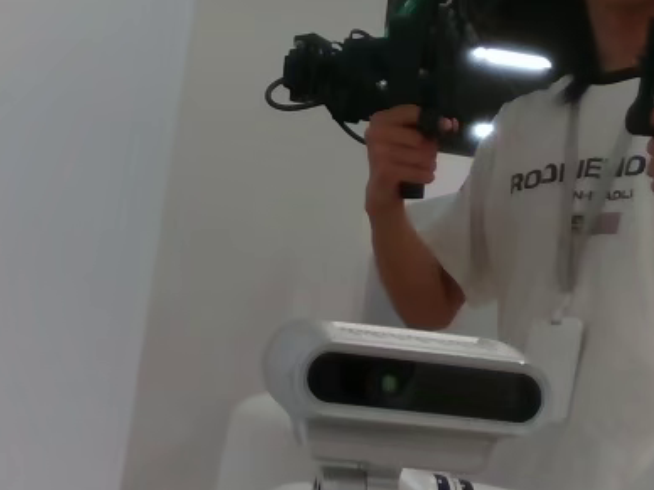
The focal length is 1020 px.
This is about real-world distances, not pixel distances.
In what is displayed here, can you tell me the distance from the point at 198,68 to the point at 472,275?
584mm

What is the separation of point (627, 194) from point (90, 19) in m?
0.541

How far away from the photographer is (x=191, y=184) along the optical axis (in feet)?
4.877

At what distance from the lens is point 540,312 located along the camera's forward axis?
1.064m

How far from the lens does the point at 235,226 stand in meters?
1.504

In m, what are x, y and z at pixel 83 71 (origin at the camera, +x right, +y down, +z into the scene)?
(-0.182, -0.130, 0.761)

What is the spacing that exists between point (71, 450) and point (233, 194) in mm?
794

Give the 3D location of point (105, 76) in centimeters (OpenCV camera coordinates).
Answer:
(-16.7, -12.7, 76.6)

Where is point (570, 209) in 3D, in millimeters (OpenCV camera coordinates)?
(247, -36, 1052)

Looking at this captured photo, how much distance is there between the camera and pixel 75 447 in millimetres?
750

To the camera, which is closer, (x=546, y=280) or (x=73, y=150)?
(x=73, y=150)

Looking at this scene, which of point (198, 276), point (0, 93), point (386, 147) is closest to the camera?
point (0, 93)

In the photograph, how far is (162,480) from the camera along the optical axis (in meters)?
1.446

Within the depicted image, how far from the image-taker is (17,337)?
739 millimetres

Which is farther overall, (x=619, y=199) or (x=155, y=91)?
(x=619, y=199)

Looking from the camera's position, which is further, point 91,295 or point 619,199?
point 619,199

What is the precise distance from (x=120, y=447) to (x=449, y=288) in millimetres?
510

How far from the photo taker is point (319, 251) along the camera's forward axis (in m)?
1.549

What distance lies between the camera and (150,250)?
0.779 meters

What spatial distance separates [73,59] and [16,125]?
0.065m

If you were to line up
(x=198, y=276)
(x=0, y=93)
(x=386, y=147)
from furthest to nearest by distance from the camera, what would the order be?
(x=198, y=276) > (x=386, y=147) > (x=0, y=93)

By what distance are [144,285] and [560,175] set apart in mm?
494

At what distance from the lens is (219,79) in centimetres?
152.4
